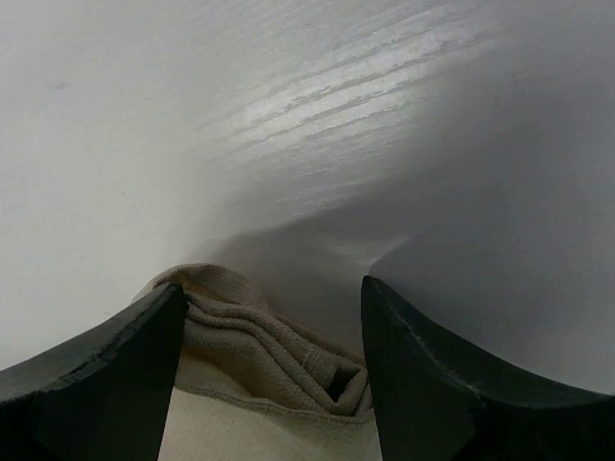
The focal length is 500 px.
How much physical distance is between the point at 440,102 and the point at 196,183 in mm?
85

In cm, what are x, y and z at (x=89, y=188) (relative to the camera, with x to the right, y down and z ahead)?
(-8.6, -1.7, 19.5)

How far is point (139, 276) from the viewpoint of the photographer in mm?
201

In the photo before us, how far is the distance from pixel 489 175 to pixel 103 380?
9.6 centimetres

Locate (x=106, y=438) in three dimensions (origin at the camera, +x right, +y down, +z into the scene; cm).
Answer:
(-3.5, 3.6, 8.5)

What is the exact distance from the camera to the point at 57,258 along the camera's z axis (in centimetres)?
22.5

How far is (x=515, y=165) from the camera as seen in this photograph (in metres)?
0.119

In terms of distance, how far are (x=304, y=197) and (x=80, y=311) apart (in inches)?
5.67

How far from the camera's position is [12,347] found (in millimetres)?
284

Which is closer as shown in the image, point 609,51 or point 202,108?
point 609,51

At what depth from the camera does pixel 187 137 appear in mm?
162

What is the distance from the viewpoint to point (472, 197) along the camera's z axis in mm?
126

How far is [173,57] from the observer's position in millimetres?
152

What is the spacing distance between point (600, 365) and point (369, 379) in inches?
2.36

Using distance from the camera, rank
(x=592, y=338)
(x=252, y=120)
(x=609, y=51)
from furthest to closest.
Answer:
(x=252, y=120) > (x=592, y=338) > (x=609, y=51)

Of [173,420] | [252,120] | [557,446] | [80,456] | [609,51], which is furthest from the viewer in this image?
[173,420]

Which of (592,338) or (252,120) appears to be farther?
(252,120)

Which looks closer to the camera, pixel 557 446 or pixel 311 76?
pixel 557 446

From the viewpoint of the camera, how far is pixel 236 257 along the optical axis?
0.563 feet

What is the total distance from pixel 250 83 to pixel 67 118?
0.282 feet

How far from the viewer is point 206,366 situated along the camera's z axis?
14.4 centimetres

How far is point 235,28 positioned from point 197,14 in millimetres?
14

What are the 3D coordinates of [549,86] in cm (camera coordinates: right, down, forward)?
(5.2, -3.1, 10.9)
